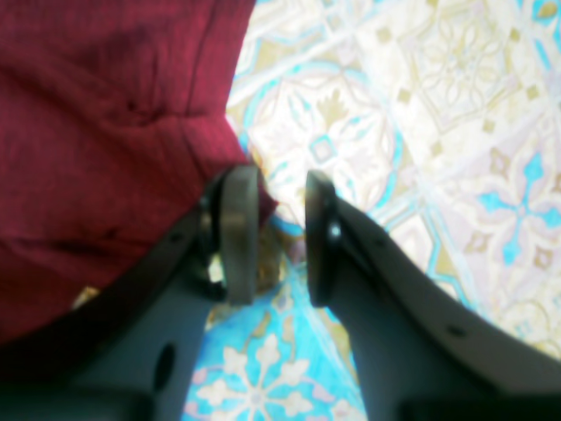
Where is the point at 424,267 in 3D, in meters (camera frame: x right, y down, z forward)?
(0.079, 0.031, 0.177)

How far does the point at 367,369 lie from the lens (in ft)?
0.269

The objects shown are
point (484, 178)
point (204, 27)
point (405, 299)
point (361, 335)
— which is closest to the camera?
point (405, 299)

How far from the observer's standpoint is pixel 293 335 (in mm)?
165

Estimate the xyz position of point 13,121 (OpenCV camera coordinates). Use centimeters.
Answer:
(-11.9, -4.0, 13.9)

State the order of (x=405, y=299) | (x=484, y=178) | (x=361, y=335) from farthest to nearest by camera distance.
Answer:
(x=484, y=178) > (x=361, y=335) > (x=405, y=299)

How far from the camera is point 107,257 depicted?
148mm

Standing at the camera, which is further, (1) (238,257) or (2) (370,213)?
(2) (370,213)

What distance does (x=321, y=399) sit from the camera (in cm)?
16.9

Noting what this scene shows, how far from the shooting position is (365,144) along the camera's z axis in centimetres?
16.7

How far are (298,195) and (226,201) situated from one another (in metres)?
0.072

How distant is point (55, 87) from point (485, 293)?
0.242m

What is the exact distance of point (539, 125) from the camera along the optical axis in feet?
0.605

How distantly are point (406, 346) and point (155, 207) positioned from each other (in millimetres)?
125

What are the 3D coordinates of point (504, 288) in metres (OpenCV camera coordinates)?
(0.128, 0.045, 0.185)

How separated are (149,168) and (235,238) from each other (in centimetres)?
7.9

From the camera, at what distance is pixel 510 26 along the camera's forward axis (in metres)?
0.179

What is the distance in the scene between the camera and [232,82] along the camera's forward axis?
15.5 cm

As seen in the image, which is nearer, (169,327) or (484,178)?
(169,327)

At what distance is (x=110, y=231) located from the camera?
148 millimetres

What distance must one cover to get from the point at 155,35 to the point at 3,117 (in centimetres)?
7.6

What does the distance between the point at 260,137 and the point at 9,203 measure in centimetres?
11.8

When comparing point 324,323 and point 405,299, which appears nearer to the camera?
point 405,299
